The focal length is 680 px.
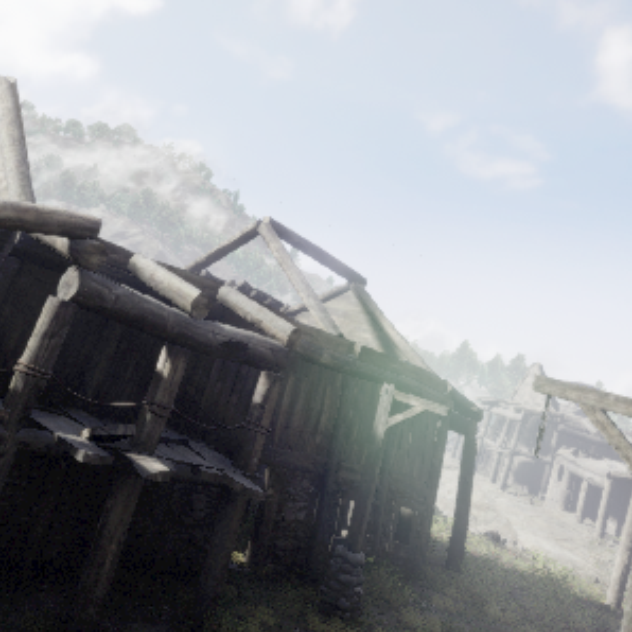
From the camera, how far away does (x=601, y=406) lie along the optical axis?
25.4 feet

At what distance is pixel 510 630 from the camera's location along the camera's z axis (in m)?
18.7

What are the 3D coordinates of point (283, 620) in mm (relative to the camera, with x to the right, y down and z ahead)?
(-744, 5637, 14115)

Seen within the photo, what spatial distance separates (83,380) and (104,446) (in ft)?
8.13

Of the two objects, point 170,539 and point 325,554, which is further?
point 325,554

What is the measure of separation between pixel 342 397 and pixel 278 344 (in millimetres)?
5345

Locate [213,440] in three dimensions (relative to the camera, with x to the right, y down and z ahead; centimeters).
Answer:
(-225, 250, 1475)

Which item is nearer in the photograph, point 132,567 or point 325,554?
point 132,567

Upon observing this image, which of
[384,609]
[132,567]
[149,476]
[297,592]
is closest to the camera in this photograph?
[149,476]

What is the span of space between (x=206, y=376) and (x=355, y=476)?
5.98 meters

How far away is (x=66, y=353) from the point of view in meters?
12.0

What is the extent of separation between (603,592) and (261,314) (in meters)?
20.0

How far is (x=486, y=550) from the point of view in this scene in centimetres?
2774

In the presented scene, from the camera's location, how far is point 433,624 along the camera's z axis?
16.7 metres

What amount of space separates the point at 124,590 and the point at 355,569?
503 cm

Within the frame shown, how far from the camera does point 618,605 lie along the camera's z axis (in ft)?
81.9

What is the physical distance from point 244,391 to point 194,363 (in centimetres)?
165

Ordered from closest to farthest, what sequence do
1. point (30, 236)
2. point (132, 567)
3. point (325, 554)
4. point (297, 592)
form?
point (30, 236)
point (132, 567)
point (297, 592)
point (325, 554)

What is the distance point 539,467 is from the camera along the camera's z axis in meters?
48.9

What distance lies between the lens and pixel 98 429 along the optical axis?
31.4 feet

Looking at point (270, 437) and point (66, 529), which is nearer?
point (66, 529)

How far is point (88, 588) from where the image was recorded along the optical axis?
10.5 m

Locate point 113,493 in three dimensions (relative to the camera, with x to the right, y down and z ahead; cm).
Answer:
(-316, 263, 1073)
